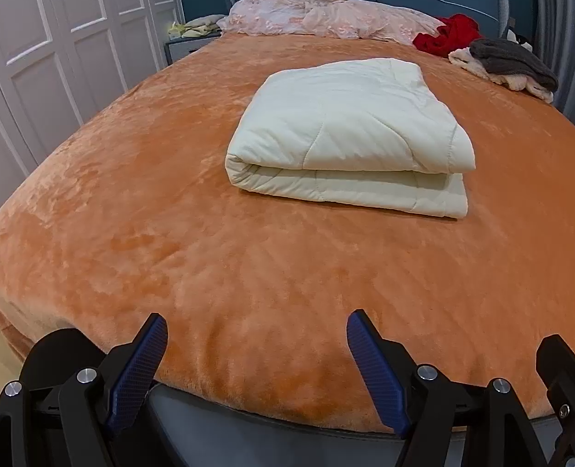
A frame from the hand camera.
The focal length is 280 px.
pixel (489, 147) range from camera (metres) = 0.412
depth at the orange bed cover @ (165, 256) (metres) = 0.253
the cream quilted garment @ (349, 137) depth (from camera) (metres) = 0.246
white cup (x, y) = no white cup visible
